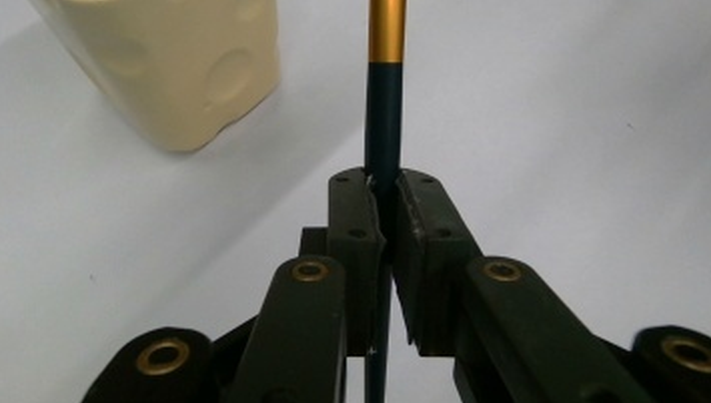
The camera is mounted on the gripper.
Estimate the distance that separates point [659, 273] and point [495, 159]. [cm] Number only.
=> 10.7
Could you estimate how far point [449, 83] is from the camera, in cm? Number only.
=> 26.2
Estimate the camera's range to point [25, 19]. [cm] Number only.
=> 24.7
